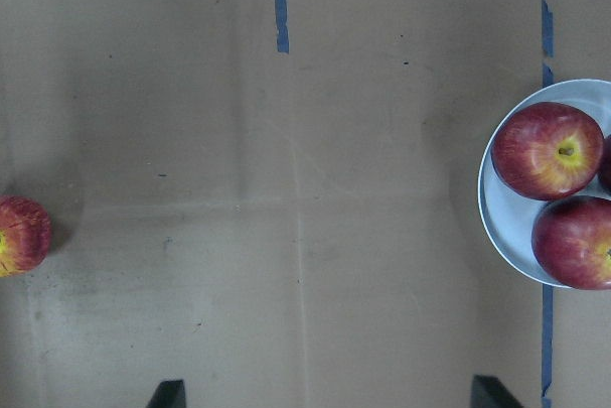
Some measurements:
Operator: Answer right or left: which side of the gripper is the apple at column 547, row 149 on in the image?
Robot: right
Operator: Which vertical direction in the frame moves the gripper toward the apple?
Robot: up
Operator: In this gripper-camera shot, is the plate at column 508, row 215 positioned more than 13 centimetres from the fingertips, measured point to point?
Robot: Yep
